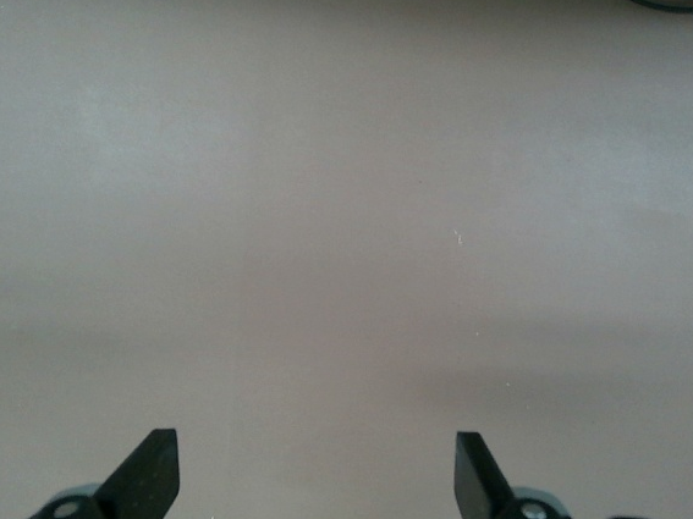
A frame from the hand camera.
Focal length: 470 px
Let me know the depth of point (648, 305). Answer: 0.592 m
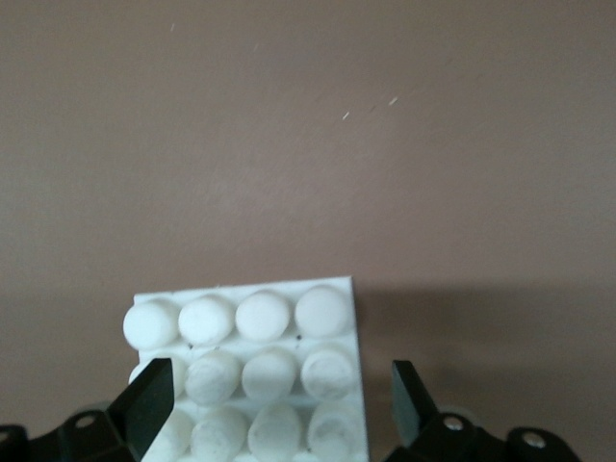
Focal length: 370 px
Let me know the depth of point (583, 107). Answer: 0.201 m
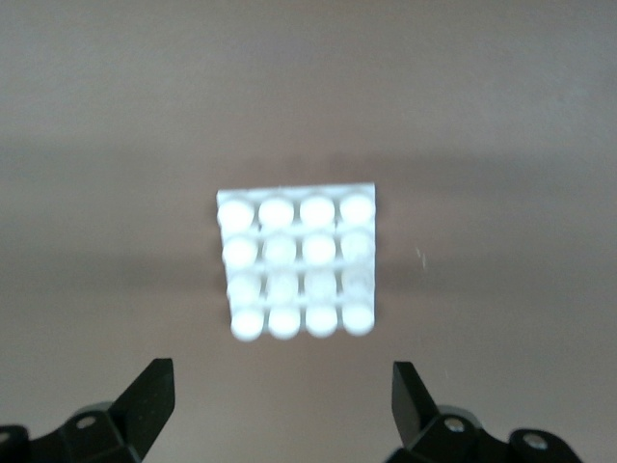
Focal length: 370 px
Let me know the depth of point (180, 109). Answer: 0.285 m
